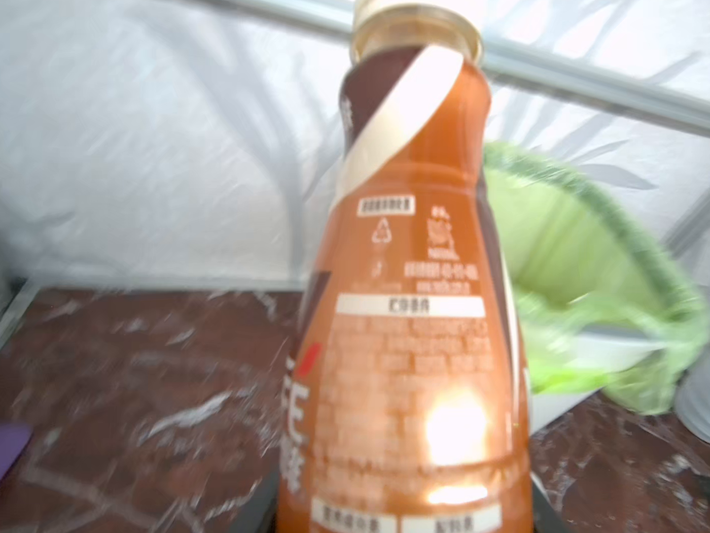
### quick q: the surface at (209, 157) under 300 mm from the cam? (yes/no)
No

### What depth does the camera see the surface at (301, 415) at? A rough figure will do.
65 mm

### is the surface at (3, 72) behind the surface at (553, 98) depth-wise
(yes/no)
No

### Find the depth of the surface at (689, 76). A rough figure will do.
464 mm

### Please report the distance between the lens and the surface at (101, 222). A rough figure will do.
521 mm

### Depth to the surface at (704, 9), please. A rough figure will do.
407 mm

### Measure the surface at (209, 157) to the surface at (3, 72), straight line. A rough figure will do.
189 mm

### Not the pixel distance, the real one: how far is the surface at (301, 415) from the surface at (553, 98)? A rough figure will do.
566 mm

